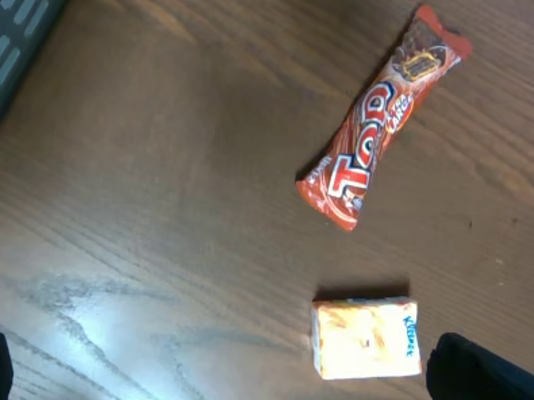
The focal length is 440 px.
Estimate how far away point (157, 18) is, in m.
0.330
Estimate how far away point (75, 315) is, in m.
0.323
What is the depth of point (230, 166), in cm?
33.2
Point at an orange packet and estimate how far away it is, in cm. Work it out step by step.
Position in the image: (433, 50)
Opposite edges: (320, 211), (446, 31)
Size in pixels = √((446 − 320)² + (211 − 31)²) = 220 px
True size ≈ 17.0 cm
Distance = focal length × true size / size in pixels = 440 × 17.0 / 220 = 34.0 cm
